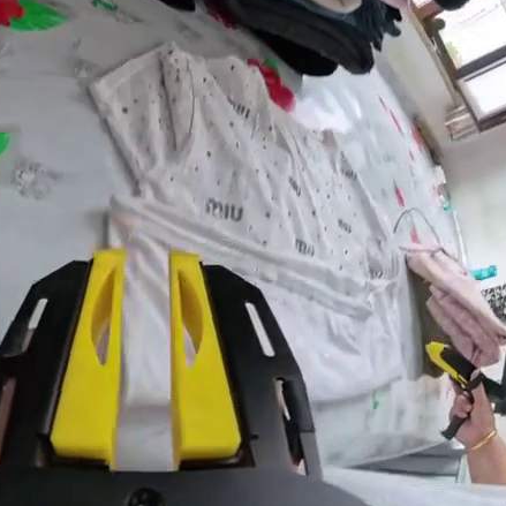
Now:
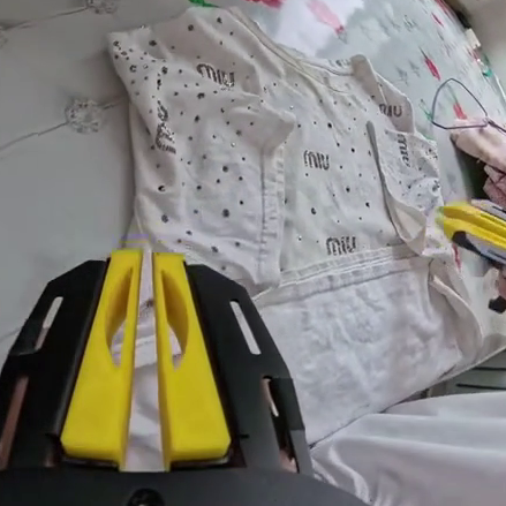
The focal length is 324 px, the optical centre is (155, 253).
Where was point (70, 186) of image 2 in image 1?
[131, 224]
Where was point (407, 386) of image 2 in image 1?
[348, 453]
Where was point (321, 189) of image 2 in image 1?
[302, 277]
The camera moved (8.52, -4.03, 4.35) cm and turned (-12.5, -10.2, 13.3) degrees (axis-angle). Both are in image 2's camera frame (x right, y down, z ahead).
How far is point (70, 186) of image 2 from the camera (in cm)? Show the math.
Match in image 1: (131, 224)
Lens distortion: small
With the camera's turn undone = (131, 224) rotated by (12.5, 10.2, -13.3) degrees = (174, 150)
Disparity in x = 174 − 70 = 104 px
Pixels from centre = 174 − 155 = 19 px
Depth = (focal length × move right − pixels from centre × move ahead) ÷ disparity = (324 × 8.52 − 19 × 4.35) ÷ 104 = (2760.48 − 82.65) ÷ 104 = 2677.83 ÷ 104 = 25.7 cm
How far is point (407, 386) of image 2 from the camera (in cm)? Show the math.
Match in image 1: (348, 453)
Lens distortion: too large to triangulate
Estimated depth ≈ 34.5 cm
